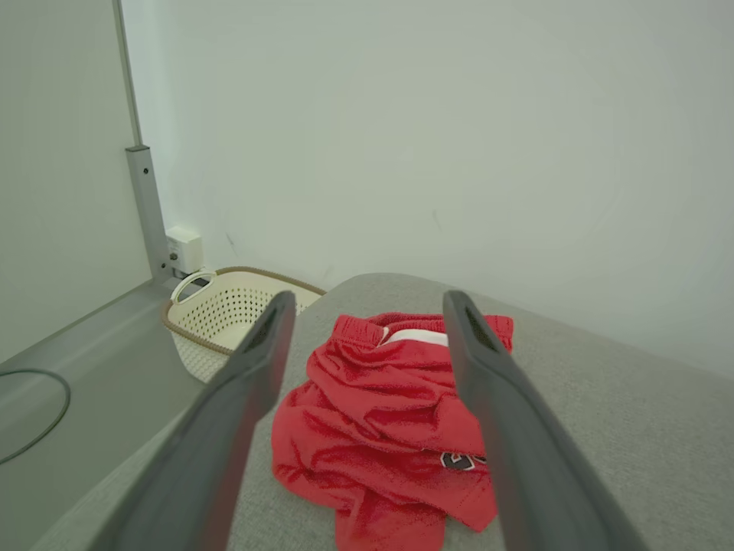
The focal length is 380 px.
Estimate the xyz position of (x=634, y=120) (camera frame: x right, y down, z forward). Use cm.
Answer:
(30.5, -17.7, 41.7)

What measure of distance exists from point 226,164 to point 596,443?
686mm

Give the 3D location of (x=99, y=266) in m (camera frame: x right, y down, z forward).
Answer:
(-0.502, -0.017, 0.682)

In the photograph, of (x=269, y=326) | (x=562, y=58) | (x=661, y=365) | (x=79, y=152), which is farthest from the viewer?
(x=79, y=152)

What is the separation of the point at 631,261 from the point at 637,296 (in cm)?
5.1

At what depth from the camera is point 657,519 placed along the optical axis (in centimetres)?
20.8

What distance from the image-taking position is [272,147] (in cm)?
63.4

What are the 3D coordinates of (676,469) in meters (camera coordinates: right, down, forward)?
(0.197, 0.123, 0.235)

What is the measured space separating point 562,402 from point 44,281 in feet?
2.49

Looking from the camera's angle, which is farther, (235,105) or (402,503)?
(235,105)

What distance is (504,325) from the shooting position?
292 millimetres

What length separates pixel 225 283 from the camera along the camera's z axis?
0.78 m

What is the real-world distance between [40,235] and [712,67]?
919 mm

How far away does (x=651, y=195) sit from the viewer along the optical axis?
1.440 ft

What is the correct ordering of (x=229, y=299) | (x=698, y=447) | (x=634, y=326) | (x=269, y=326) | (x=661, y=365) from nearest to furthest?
(x=269, y=326), (x=698, y=447), (x=661, y=365), (x=634, y=326), (x=229, y=299)

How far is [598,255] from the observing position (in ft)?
1.61

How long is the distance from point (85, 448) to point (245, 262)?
40.2 cm

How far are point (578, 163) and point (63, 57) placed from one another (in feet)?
2.45

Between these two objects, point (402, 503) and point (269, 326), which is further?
point (402, 503)

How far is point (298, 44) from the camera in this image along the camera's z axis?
54.7cm

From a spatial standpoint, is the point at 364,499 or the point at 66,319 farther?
the point at 66,319

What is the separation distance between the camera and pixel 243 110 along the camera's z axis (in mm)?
630

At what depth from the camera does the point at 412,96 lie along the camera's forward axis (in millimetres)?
511
